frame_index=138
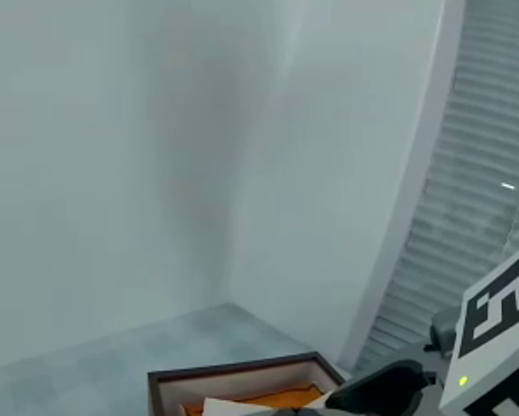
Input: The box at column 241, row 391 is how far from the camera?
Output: 22.8 centimeters
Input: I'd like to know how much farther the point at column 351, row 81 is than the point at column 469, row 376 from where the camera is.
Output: 37.7 centimeters
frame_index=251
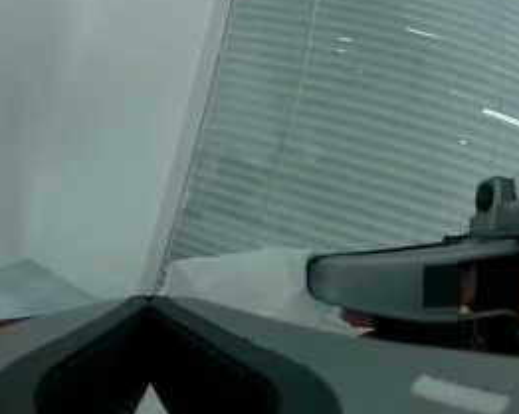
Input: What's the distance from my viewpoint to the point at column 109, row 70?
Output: 49.0 centimeters
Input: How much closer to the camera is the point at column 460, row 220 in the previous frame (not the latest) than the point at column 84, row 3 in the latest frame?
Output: 10.9 centimeters
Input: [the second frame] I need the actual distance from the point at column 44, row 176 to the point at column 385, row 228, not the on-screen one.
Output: 67.2 centimeters
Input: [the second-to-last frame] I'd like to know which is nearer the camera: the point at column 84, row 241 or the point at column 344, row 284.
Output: The point at column 84, row 241
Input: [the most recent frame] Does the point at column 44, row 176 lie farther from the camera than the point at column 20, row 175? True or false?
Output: True
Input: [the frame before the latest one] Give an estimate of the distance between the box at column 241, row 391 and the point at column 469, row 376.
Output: 23.0 centimeters
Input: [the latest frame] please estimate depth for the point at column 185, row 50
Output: 48.9 centimeters
